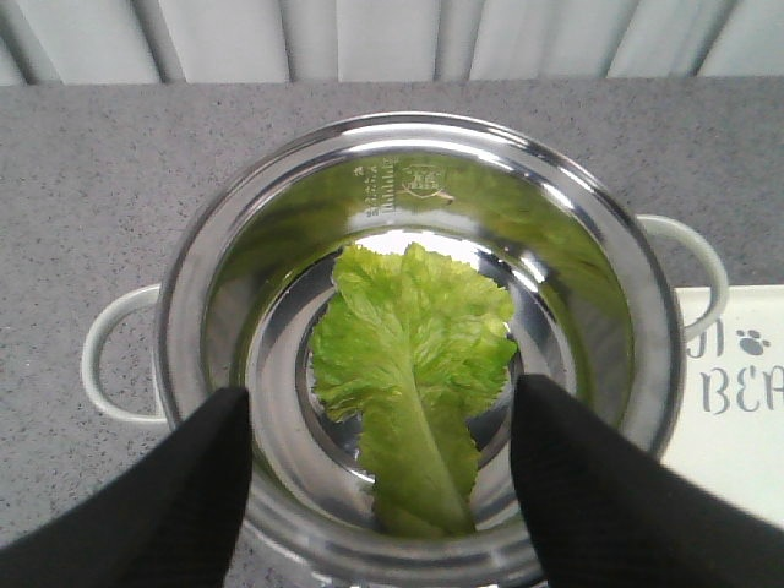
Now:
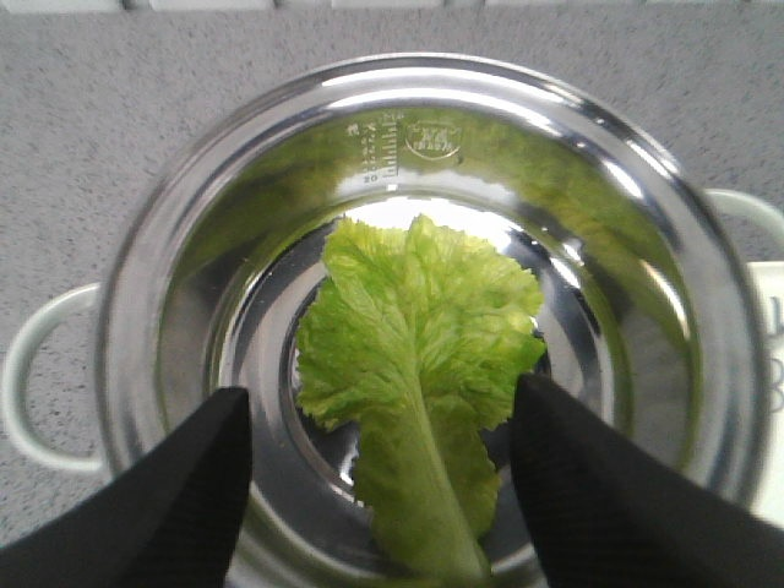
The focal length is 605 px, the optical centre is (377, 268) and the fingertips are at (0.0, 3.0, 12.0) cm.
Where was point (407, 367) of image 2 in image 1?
[403, 362]
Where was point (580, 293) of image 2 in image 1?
[545, 306]
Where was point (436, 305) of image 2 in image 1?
[427, 314]
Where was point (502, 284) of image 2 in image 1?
[482, 299]
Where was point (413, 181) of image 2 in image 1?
[407, 217]
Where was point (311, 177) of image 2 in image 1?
[323, 212]
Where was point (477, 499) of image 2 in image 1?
[460, 466]
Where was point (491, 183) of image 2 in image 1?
[471, 217]
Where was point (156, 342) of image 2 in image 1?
[203, 331]
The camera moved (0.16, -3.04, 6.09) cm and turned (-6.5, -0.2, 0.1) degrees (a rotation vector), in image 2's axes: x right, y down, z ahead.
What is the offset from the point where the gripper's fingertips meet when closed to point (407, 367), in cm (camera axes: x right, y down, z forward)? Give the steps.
In image 1: (403, 362)
Lens distortion: small
With the camera's turn undone = (403, 362) rotated by (6.5, 0.2, -0.1) degrees = (405, 293)
Disparity in y = 293 − 367 = -74 px
Pixels from centre = 293 − 268 = 25 px
Depth = (focal length × move down − pixels from centre × move ahead) ÷ disparity = (605 × (-3.04) − 25 × 6.09) ÷ (-74) = (-1839.2 − 152.25) ÷ (-74) = -1991.45 ÷ (-74) = 26.9 cm
Right of the camera = (x − centre x) × depth ÷ focal length = (407 − 377) × 26.9 ÷ 605 = 1.3 cm
Down from the camera = (y − centre y) × depth ÷ focal length = (367 − 268) × 26.9 ÷ 605 = 4.4 cm
From the fingertips = (right, down, depth) − fingertips = (1.3, 4.4, 26.9) − (0.0, 3.0, 12.0) = (1.3, 1.4, 14.9) cm
Between the fingers? no
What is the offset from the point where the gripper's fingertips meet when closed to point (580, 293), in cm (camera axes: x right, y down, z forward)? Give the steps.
In image 1: (545, 306)
Lens distortion: small
With the camera's turn undone = (545, 306) rotated by (6.5, 0.2, -0.1) degrees = (547, 237)
Disparity in y = 237 − 293 = -56 px
Pixels from centre = 237 − 268 = -31 px
Depth = (focal length × move down − pixels from centre × move ahead) ÷ disparity = (605 × (-3.04) − (-31) × 6.09) ÷ (-56) = (-1839.2 − (-188.79)) ÷ (-56) = -1650.41 ÷ (-56) = 29.5 cm
Right of the camera = (x − centre x) × depth ÷ focal length = (580 − 377) × 29.5 ÷ 605 = 9.9 cm
Down from the camera = (y − centre y) × depth ÷ focal length = (293 − 268) × 29.5 ÷ 605 = 1.2 cm
From the fingertips = (right, down, depth) − fingertips = (9.9, 1.2, 29.5) − (0.0, 3.0, 12.0) = (9.9, -1.8, 17.5) cm
Between the fingers? no
